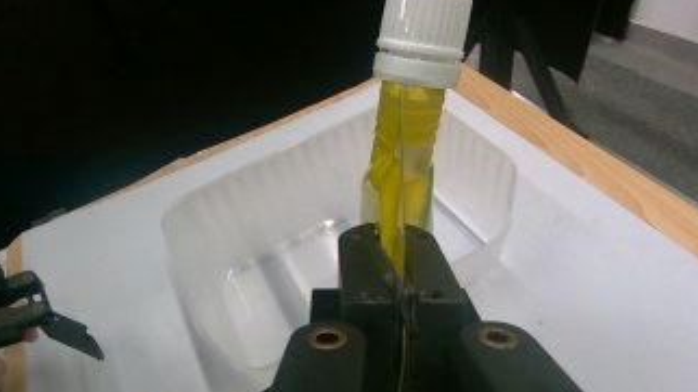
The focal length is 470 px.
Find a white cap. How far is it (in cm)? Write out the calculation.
Pixel: (428, 7)
Edge pixels: (382, 26), (461, 39)
Span in the image = sqrt((461 - 382)^2 + (39 - 26)^2) = 80 px
True span: about 1.8 cm
Distance from the camera = focal length * true span / span in the image = 470 * 1.8 / 80 = 10.6 cm
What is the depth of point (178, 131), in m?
1.34
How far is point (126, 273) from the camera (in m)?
0.44
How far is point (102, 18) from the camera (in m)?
1.06
